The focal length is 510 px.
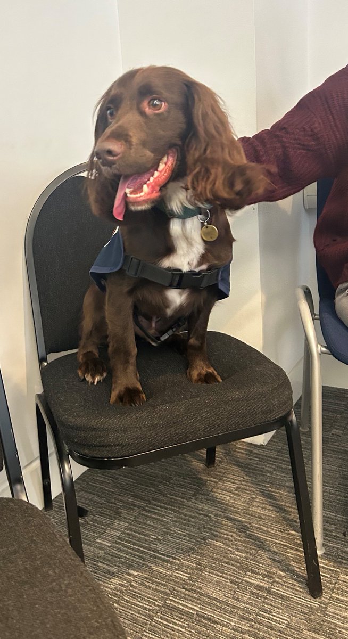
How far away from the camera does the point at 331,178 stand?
1.35 m

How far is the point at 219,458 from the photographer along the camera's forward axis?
1.64m

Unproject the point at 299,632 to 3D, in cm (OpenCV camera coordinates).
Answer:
(26, 65, 105)

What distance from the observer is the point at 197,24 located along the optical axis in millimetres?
1461

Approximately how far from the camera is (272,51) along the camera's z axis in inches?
58.8

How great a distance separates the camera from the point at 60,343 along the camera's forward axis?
133 centimetres

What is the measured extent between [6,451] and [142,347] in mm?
467

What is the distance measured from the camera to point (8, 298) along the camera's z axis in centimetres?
131

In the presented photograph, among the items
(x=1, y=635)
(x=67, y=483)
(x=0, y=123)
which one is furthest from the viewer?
(x=0, y=123)

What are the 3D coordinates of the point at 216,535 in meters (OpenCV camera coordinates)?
(0.11, 0.56, 1.32)

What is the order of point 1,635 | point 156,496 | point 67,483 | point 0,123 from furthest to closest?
1. point 156,496
2. point 0,123
3. point 67,483
4. point 1,635

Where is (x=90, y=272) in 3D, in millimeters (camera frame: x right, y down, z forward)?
(-176, -99, 1063)

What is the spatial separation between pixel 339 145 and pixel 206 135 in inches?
20.8

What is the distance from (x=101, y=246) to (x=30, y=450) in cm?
61

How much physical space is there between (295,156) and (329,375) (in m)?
1.08

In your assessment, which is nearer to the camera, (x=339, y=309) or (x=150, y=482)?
(x=339, y=309)

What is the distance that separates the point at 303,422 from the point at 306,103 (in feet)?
3.40

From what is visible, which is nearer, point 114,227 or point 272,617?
point 272,617

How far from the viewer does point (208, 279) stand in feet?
3.37

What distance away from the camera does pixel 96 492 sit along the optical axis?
4.98ft

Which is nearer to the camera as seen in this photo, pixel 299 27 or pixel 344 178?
pixel 344 178

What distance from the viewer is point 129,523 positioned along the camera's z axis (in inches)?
54.5

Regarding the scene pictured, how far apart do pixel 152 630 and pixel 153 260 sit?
0.78 m
